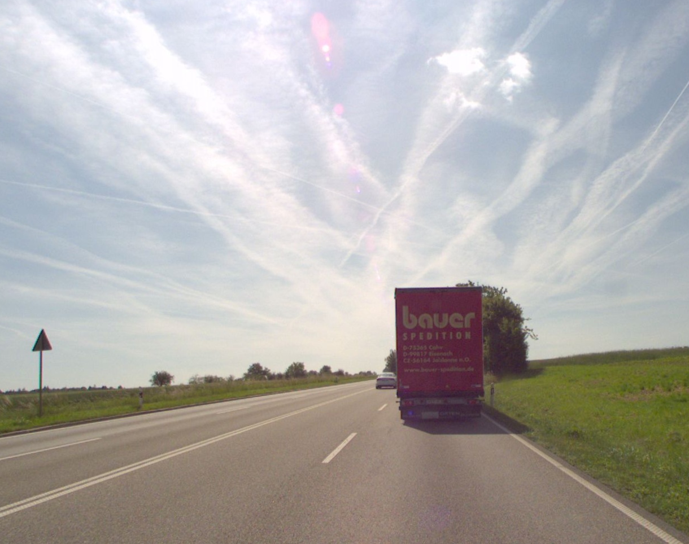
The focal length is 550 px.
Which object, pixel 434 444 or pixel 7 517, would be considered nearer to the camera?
pixel 7 517

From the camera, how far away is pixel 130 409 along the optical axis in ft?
74.7

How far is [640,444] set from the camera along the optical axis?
936 centimetres

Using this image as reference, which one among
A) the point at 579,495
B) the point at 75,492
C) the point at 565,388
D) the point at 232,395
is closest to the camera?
the point at 579,495

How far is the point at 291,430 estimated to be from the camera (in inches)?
559

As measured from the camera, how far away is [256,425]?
15875 mm

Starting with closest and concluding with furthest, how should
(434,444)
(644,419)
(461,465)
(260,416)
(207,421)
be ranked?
1. (461,465)
2. (434,444)
3. (644,419)
4. (207,421)
5. (260,416)

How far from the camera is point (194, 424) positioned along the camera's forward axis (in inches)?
675

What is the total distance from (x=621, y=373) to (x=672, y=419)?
20678 millimetres

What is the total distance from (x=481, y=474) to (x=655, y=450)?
478 cm

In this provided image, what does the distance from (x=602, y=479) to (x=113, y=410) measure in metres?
20.6

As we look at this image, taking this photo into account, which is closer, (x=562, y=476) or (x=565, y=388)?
(x=562, y=476)

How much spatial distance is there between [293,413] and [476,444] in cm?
1051

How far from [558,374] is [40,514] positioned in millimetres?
36329

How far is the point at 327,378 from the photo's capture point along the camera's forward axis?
72883 millimetres

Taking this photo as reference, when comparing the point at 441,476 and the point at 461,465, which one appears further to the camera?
the point at 461,465

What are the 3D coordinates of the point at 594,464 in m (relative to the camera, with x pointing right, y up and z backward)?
(3.95, -2.94, -7.90)

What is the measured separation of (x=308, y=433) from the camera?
1334 centimetres

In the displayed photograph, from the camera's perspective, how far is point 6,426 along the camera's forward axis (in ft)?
53.9

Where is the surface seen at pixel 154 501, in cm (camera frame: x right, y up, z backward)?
(-226, -272, -646)

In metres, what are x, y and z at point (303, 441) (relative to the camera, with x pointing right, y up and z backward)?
(-0.85, -3.65, -11.67)

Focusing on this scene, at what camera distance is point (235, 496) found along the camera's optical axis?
6512mm

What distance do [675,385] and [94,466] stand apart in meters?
26.8
